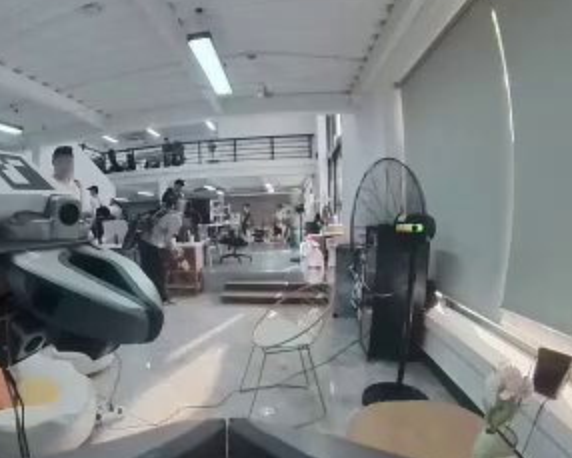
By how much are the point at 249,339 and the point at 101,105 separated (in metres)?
3.86

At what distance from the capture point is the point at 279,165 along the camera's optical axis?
202.06 inches

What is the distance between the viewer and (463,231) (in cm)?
217.1

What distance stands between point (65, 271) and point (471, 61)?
2.60 m

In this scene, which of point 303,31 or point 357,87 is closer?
point 303,31

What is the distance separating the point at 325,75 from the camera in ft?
12.39

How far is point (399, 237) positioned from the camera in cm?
168.6

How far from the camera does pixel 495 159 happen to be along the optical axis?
178.2 centimetres

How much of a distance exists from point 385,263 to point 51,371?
237.7 cm

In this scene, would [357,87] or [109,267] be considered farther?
[357,87]

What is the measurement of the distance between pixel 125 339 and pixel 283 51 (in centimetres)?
361.0

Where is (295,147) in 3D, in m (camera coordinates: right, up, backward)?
(0.170, 1.411, -5.231)

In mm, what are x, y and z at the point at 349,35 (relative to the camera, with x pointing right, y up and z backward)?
(686, 1974, -2911)

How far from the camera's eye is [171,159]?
16.266ft

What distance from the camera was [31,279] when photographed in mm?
140

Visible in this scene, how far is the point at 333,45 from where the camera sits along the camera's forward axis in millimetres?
3088

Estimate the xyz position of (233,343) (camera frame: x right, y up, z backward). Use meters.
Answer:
(-0.468, -1.040, -2.596)

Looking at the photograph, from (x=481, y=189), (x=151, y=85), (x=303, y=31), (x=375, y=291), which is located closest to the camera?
(x=481, y=189)

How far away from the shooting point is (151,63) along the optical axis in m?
3.01

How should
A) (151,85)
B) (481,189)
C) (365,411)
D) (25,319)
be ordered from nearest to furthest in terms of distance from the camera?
(25,319)
(365,411)
(481,189)
(151,85)

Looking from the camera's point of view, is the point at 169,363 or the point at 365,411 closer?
the point at 365,411

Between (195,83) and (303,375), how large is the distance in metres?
3.60

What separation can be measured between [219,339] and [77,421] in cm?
167.3
